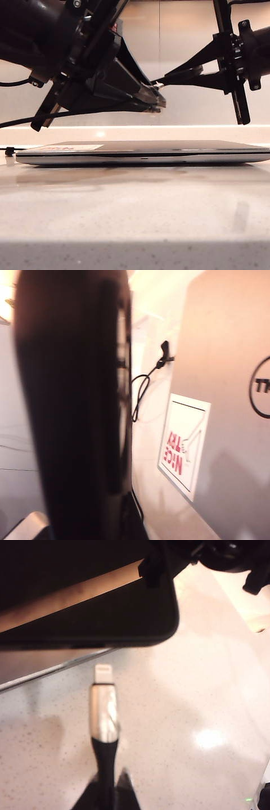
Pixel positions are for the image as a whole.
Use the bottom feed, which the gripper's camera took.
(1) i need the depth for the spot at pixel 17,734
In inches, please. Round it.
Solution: roughly 6 inches
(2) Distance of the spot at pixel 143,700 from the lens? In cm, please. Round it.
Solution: roughly 23 centimeters
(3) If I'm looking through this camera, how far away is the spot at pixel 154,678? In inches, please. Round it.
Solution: roughly 10 inches
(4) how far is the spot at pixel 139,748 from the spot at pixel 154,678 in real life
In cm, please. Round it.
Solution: roughly 8 centimeters
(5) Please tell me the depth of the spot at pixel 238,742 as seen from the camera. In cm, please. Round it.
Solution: roughly 30 centimeters
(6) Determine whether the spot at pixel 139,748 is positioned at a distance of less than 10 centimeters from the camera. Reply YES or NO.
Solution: NO
